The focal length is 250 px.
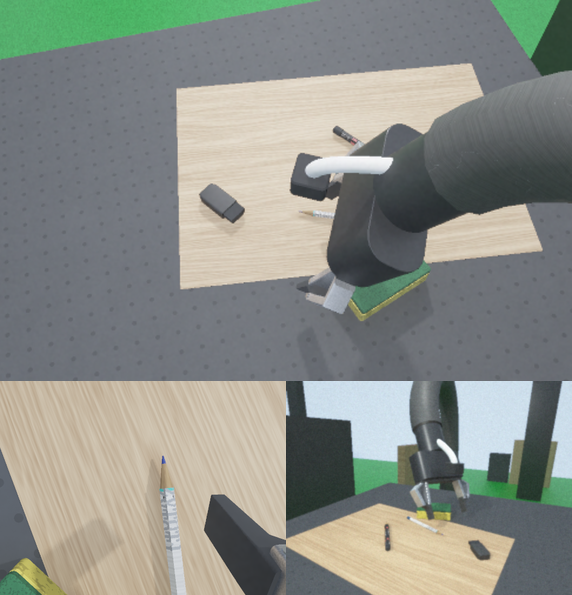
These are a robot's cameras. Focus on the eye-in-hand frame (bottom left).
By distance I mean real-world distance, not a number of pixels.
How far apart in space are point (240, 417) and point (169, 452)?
44mm

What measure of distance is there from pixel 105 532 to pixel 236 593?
7.7 centimetres

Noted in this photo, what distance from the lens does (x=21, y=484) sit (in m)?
0.12

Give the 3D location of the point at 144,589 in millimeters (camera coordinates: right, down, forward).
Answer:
(0, 53, 131)

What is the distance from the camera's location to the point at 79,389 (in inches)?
4.92

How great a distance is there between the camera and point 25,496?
4.64 inches

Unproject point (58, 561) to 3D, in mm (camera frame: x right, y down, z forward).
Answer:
(-43, 38, 121)

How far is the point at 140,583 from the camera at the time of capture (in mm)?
131

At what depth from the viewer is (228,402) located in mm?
144

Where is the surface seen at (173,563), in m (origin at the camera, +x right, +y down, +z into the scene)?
(0.014, 0.038, 0.128)

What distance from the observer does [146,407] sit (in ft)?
0.44

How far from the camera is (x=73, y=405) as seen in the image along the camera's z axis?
4.89 inches

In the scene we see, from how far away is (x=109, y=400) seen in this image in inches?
5.07

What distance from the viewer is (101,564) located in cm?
12.6
